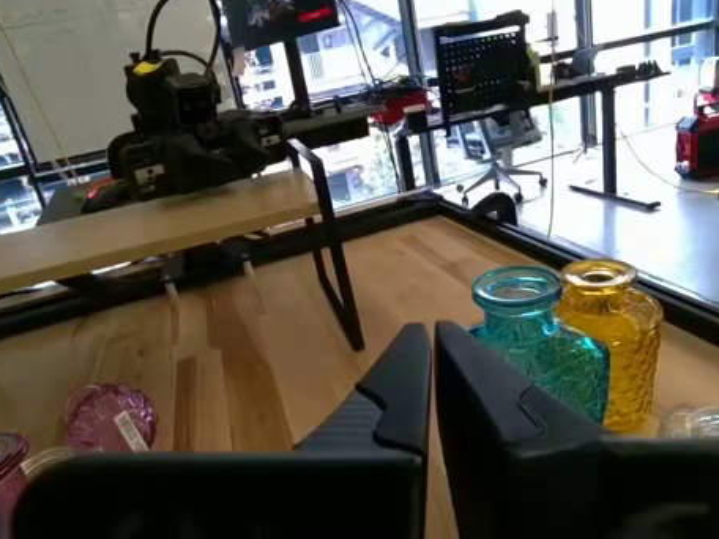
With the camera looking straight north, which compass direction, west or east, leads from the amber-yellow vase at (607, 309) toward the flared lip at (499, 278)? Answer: West
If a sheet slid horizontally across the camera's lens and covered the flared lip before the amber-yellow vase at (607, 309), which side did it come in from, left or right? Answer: Left
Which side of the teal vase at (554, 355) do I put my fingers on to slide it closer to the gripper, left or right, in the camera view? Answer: Right
